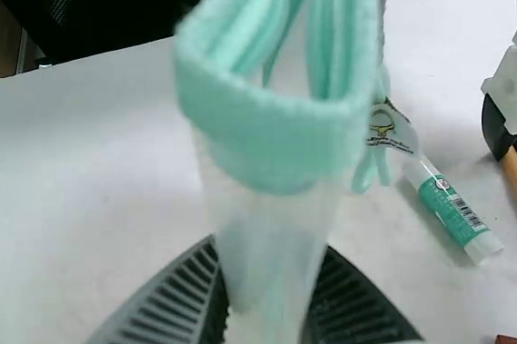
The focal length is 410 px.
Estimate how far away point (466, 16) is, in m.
0.432
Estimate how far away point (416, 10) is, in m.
0.445
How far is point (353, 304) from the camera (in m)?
0.095
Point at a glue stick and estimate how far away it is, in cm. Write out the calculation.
Pixel: (436, 192)
Edge pixels: (408, 160), (490, 255)
Span in pixels = sqrt((490 - 408)**2 + (255 - 160)**2) = 125 px
Physical span ~ 8.5 cm
Distance = focal length * physical span / span in pixels = 410 * 8.5 / 125 = 27.9 cm
